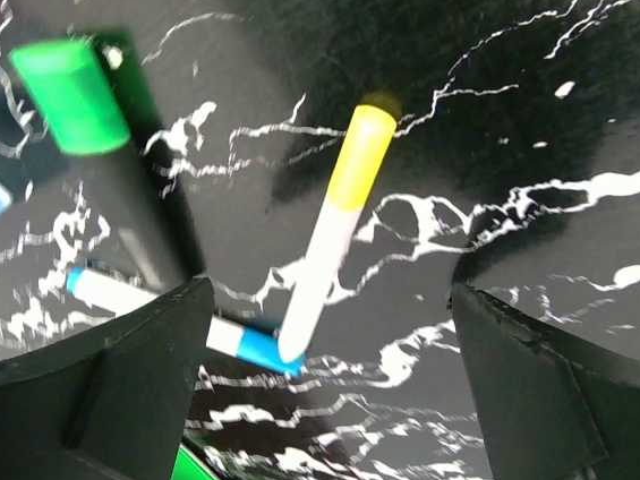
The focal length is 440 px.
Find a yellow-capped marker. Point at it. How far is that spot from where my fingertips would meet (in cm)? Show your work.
Where the fingertips would meet: pixel (333, 292), depth ≈ 14.9 cm
Yellow-capped marker: pixel (372, 128), depth ≈ 12.3 cm
Forward = object depth - fingertip depth = 12.3 - 14.9 = -2.6 cm
Right of the fingertips ≈ 1.1 cm
Down from the fingertips ≈ -4.9 cm
Total distance = √(forward² + right² + down²) = √((-2.6)² + 1.1² + (-4.9)²) = 5.7 cm
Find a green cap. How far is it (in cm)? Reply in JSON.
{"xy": [61, 73], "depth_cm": 13.1}
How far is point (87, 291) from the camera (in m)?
0.216
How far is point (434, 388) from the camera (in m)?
0.196
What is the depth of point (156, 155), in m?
0.161
